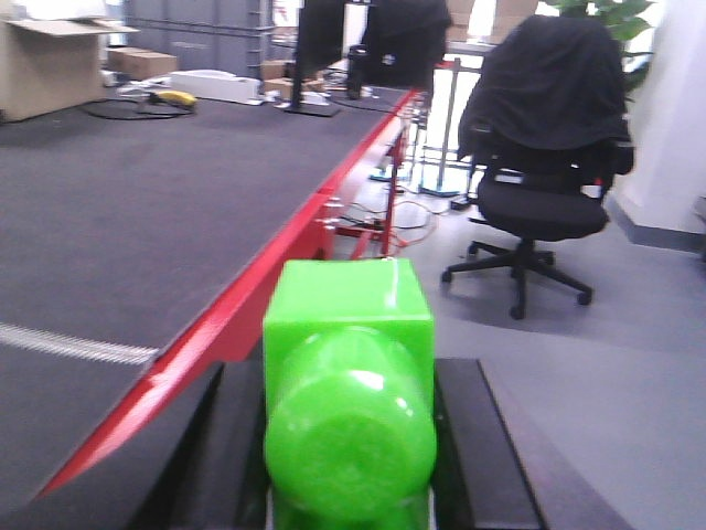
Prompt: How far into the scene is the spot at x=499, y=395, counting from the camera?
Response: ~0.098 m

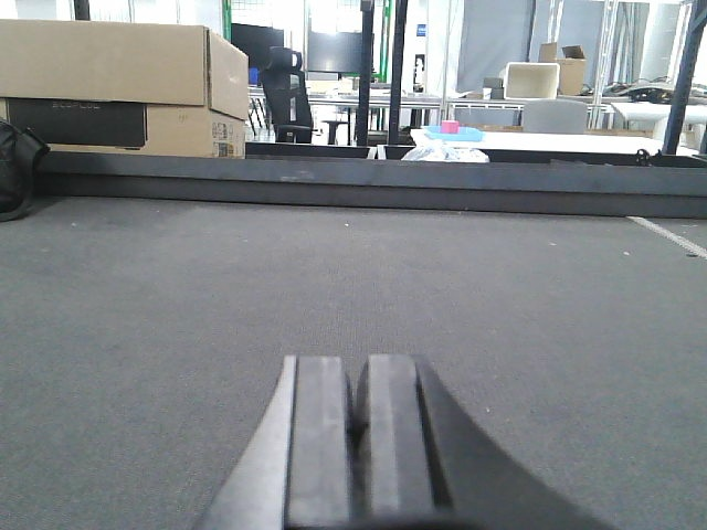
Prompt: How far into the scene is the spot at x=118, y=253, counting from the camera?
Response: ~0.697 m

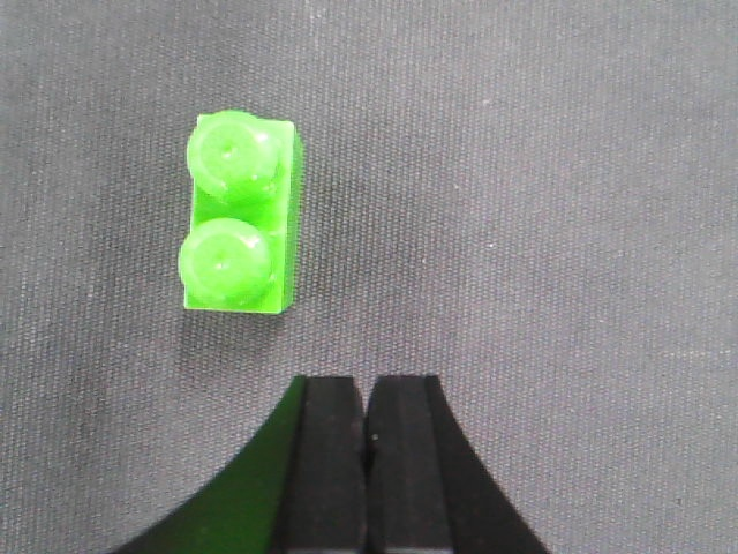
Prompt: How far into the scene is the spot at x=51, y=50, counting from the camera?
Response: ~0.211 m

